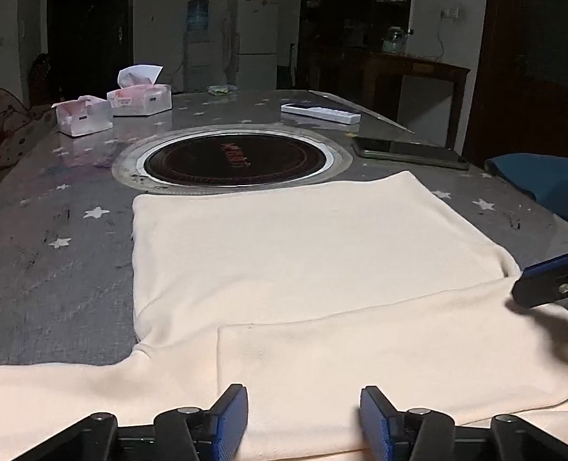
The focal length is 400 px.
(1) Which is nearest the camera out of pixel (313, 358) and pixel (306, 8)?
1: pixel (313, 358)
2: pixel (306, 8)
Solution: 1
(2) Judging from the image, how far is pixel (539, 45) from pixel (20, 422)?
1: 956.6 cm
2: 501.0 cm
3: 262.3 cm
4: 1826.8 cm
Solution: 3
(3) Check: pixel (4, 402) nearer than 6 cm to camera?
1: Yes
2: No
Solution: 2
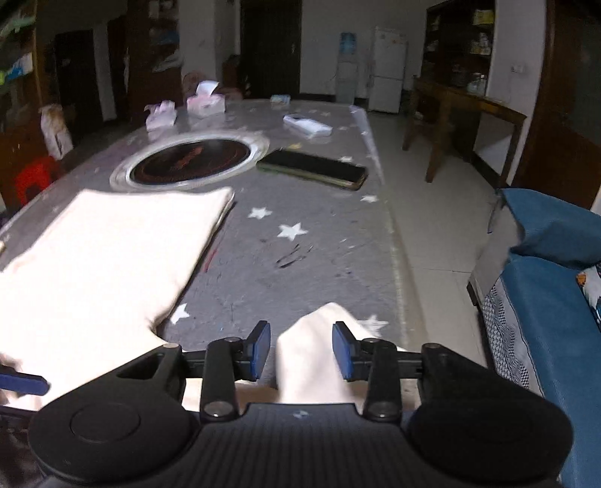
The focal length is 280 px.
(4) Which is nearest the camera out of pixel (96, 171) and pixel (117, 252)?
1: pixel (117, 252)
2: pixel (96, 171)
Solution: 1
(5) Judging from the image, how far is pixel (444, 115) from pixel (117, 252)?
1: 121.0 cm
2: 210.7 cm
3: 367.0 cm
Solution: 2
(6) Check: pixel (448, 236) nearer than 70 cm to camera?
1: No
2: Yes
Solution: 1
